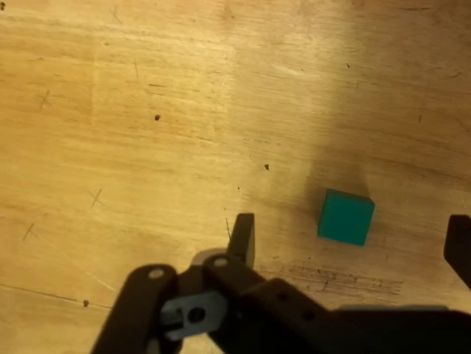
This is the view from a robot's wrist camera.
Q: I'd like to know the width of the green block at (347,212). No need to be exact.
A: Best guess: 3 centimetres.
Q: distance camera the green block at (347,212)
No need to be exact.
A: Looks like 25 centimetres.
